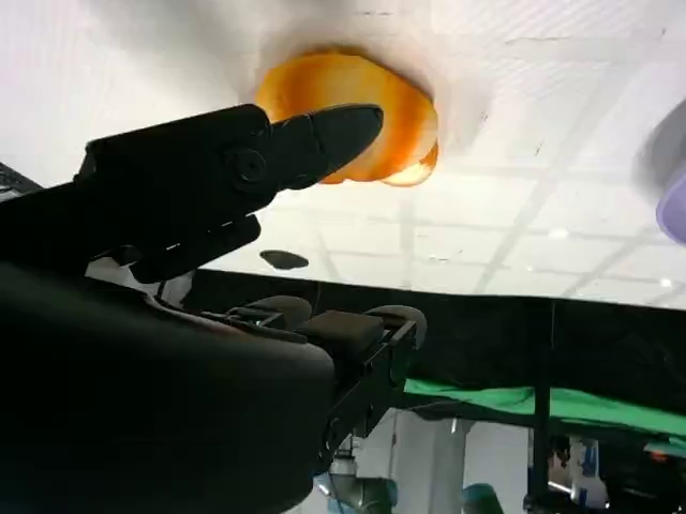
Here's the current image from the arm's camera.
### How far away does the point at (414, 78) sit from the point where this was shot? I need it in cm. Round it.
The depth is 20 centimetres.

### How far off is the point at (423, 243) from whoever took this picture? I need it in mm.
I'd estimate 385 millimetres.

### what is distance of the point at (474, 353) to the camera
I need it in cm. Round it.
Maybe 72 centimetres.

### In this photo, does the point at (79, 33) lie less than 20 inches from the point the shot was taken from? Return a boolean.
true

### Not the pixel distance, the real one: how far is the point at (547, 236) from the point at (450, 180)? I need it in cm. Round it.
About 11 centimetres, straight-line.

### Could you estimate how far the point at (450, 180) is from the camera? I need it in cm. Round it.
It's about 28 centimetres away.

